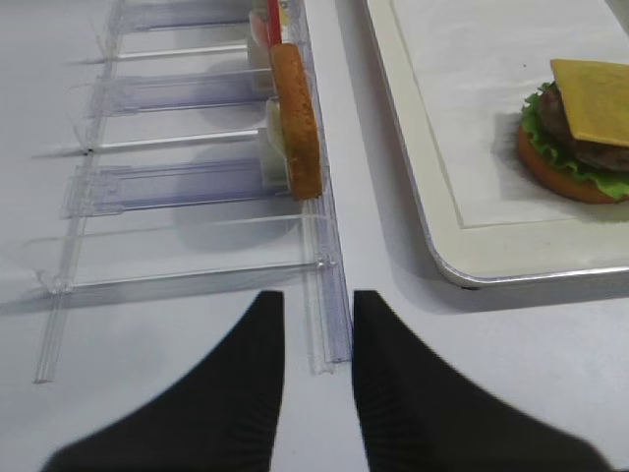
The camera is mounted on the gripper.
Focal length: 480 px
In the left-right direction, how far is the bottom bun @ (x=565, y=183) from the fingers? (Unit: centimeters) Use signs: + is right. 16.9
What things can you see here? I can see a clear rack holding an orange-brown item, a light tray with a partly built burger on it, and two dark gripper fingers.
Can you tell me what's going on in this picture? A dark two-fingered gripper is over a pale table with a clear rack holding an orange-brown item and a tray holding an open burger topped with a yellow slice.
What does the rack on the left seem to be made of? Clear plastic
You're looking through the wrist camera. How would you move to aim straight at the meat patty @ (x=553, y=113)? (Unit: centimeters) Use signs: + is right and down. [16.0, -1.4]
